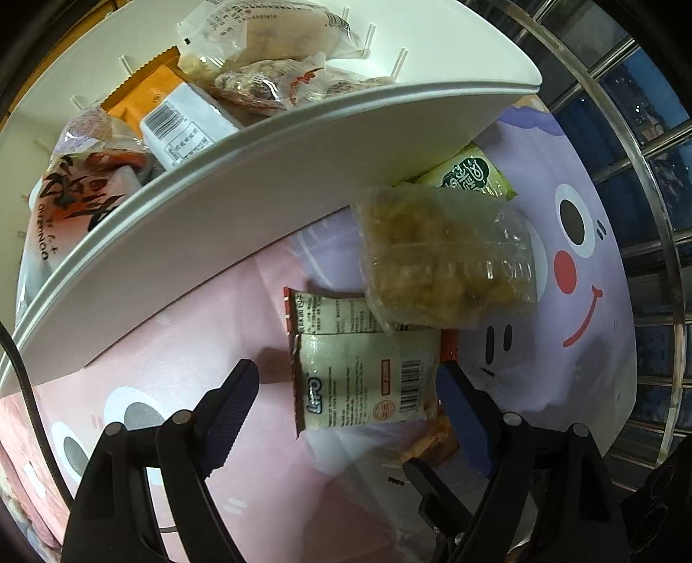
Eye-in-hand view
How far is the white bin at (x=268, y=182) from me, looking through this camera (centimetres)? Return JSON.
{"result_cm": 6.3}

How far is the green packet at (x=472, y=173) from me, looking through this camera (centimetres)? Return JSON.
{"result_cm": 12.6}

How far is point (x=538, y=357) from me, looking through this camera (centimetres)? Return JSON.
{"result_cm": 14.2}

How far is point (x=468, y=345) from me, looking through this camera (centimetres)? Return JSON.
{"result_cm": 13.6}

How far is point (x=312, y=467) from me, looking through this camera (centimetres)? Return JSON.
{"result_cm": 12.1}

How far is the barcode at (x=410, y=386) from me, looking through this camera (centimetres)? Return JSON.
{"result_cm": 11.6}

